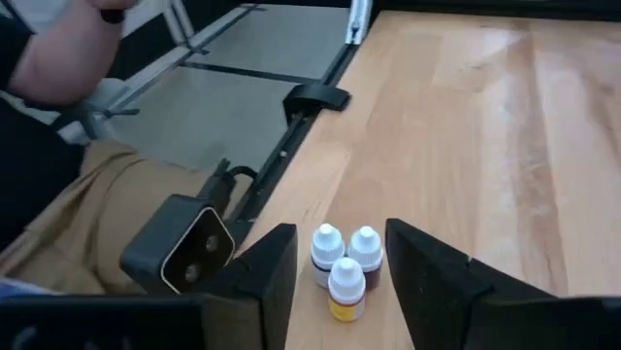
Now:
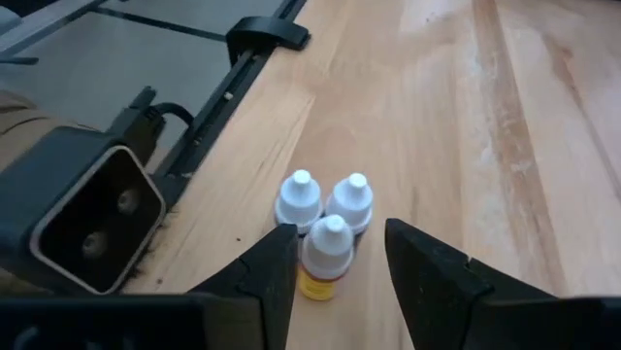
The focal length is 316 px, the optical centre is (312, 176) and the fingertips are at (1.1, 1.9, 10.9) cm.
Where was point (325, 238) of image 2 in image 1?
[343, 272]
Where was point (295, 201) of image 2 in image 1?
[323, 244]
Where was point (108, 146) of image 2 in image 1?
[201, 208]
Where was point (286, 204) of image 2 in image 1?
[317, 247]
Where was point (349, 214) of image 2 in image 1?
[363, 256]
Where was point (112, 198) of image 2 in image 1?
[202, 241]
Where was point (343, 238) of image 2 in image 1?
[355, 273]
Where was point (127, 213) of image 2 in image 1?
[211, 251]
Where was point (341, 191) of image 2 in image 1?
[356, 238]
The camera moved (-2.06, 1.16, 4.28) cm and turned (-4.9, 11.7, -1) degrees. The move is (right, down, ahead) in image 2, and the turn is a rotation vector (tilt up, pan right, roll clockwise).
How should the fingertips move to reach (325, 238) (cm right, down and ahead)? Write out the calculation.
Match in image 1: (343, 272)
Lens distortion: small
With the camera's turn undone = (343, 272) rotated by (4.9, -11.7, 1) degrees = (277, 243)
Shift in x = 277 - 325 = -48 px
Pixels from centre = 277 - 312 = -35 px
Depth = (focal length · move right - pixels from centre · move ahead) / shift = (316 · (-2.06) - (-35) · 4.28) / (-48) = (-650.96 - (-149.8)) / (-48) = -501.16 / (-48) = 10.4 cm
Right of the camera = (x - centre x) · depth / focal length = (325 - 312) · 10.4 / 316 = 0.4 cm
Down from the camera = (y - centre y) · depth / focal length = (238 - 176) · 10.4 / 316 = 2.0 cm
Offset = (right, down, depth) - fingertips = (0.4, 2.0, 10.4) - (1.1, 1.9, 10.9) = (-0.7, 0.1, -0.5) cm
Would closing now pinch that exact spot? yes
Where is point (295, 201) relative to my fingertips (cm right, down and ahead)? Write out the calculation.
Match in image 1: (323, 244)
Lens distortion: small
With the camera's turn undone = (323, 244) rotated by (4.9, -11.7, 1) degrees = (257, 216)
Shift in x = 257 - 295 = -38 px
Pixels from centre = 257 - 312 = -55 px
Depth = (focal length · move right - pixels from centre · move ahead) / shift = (316 · (-2.06) - (-55) · 4.28) / (-38) = (-650.96 - (-235.4)) / (-38) = -415.56 / (-38) = 10.9 cm
Right of the camera = (x - centre x) · depth / focal length = (295 - 312) · 10.9 / 316 = -0.6 cm
Down from the camera = (y - centre y) · depth / focal length = (201 - 176) · 10.9 / 316 = 0.9 cm
Offset = (right, down, depth) - fingertips = (-0.6, 0.9, 10.9) - (1.1, 1.9, 10.9) = (-1.7, -1.0, 0.0) cm
Would closing now pinch that exact spot? yes
